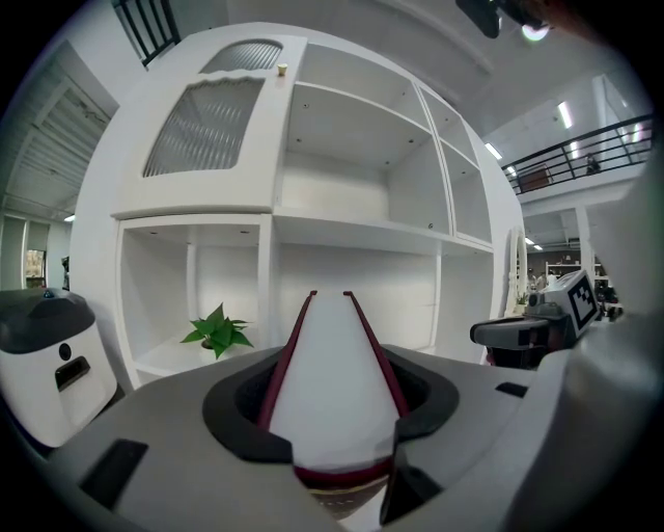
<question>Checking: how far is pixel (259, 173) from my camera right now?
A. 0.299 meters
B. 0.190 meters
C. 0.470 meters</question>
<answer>B. 0.190 meters</answer>
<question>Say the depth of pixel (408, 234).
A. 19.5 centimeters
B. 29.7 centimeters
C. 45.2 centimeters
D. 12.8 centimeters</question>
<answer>B. 29.7 centimeters</answer>
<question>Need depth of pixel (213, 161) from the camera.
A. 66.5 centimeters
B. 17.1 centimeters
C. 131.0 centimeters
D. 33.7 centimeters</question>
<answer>B. 17.1 centimeters</answer>
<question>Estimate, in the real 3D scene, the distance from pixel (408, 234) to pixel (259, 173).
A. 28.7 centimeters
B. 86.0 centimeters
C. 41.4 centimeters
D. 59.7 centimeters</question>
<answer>A. 28.7 centimeters</answer>
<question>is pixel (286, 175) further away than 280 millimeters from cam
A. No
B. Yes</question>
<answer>B. Yes</answer>
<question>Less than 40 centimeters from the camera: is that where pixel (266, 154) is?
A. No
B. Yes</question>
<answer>B. Yes</answer>
